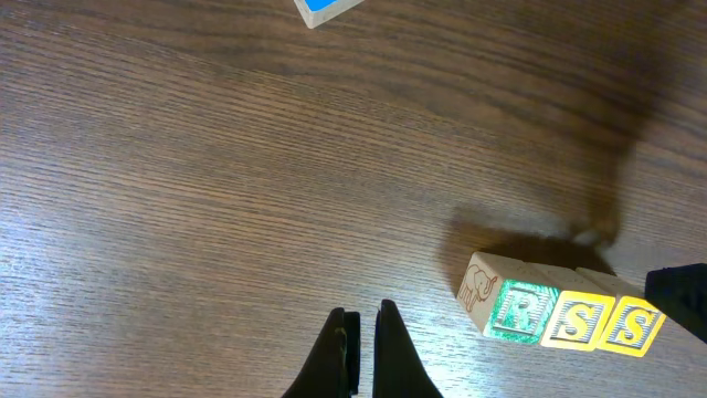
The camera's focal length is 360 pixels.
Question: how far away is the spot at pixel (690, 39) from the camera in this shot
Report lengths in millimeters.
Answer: 175 mm.

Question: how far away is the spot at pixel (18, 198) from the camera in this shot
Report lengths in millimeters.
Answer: 150 mm.

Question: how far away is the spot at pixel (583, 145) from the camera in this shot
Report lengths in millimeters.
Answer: 181 mm.

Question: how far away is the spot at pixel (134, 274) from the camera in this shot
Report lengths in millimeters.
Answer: 165 mm.

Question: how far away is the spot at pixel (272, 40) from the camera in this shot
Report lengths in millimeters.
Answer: 149 mm.

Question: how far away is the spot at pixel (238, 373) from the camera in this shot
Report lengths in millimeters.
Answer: 185 mm.

